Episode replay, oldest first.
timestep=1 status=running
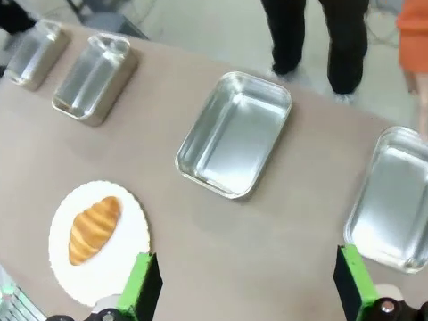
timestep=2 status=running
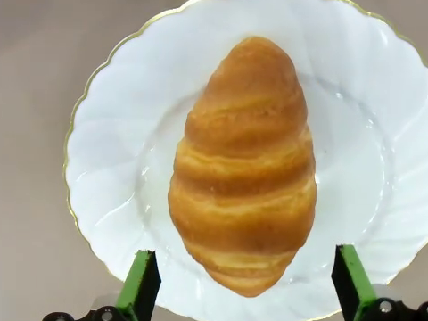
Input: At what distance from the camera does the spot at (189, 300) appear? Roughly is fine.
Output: 21 cm
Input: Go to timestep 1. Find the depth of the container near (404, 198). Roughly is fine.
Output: 42 cm
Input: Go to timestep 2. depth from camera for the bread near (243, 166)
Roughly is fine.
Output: 12 cm
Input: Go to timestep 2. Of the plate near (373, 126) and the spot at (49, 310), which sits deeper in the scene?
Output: The spot at (49, 310)
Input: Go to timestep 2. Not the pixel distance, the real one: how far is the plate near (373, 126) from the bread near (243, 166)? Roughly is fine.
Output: 7 cm
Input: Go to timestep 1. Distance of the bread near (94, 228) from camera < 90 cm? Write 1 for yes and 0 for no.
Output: 1
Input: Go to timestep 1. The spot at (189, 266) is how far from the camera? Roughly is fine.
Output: 48 cm
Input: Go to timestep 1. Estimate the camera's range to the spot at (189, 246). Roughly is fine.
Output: 49 cm
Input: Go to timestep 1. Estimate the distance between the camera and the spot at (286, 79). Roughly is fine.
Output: 153 cm
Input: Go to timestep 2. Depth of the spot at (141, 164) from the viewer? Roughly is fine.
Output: 16 cm
